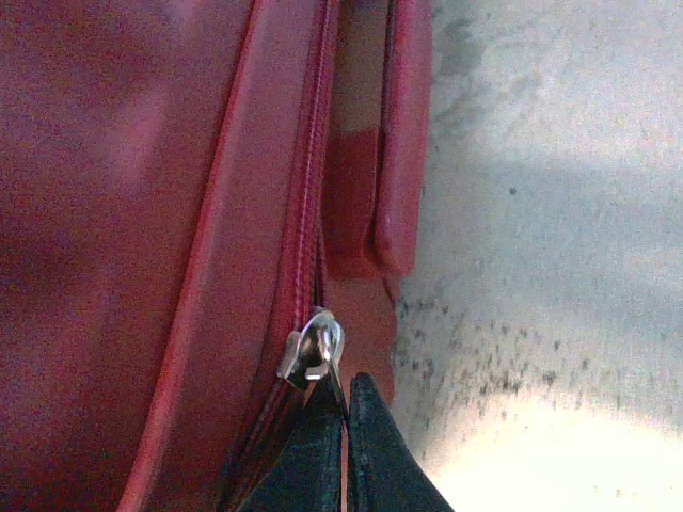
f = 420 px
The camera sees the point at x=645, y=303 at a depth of 6in.
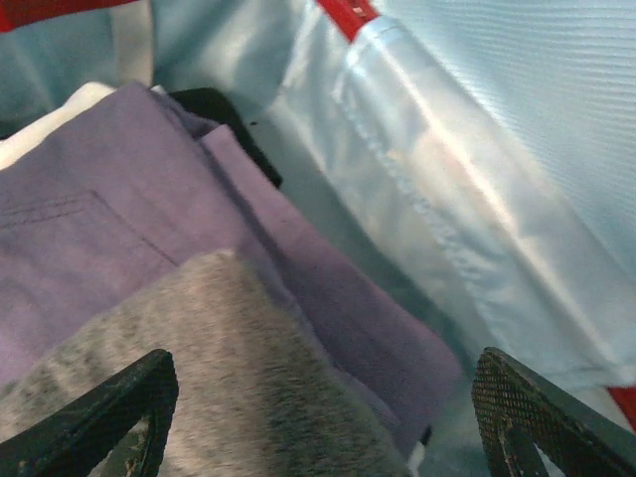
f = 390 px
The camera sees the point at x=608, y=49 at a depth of 7in.
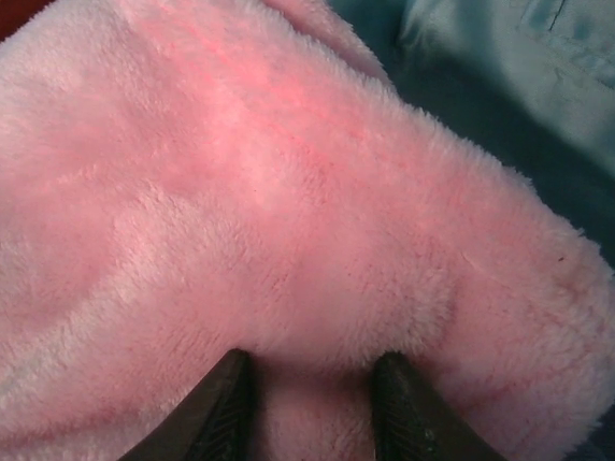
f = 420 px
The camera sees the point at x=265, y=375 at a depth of 4in.
